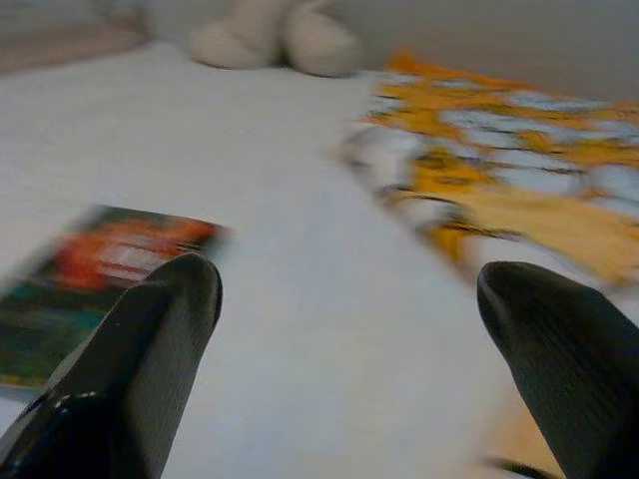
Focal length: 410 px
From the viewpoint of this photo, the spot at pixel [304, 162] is 57.2 cm away.
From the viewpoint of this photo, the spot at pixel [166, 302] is 7.2 cm away.
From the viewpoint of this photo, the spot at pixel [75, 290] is 31.5 cm away.
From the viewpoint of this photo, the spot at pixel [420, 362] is 28.3 cm away.
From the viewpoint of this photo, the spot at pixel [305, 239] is 40.6 cm away.
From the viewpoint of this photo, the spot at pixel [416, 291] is 34.6 cm away.
